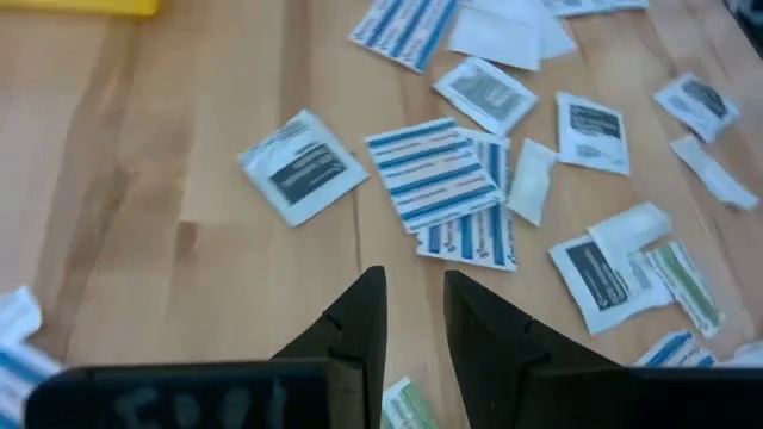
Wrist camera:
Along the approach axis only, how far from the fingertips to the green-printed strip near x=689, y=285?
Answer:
9.4 cm.
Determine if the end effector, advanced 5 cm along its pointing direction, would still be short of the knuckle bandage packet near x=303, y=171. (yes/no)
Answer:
Yes.
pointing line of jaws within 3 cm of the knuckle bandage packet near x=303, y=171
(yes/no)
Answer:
No.
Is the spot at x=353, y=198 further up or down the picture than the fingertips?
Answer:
Up.
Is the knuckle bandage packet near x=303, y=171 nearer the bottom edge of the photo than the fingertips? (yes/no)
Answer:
No.
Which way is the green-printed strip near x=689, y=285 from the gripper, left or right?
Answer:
Right.
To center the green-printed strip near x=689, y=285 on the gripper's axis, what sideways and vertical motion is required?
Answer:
16.2 cm to the right / 5.4 cm down.
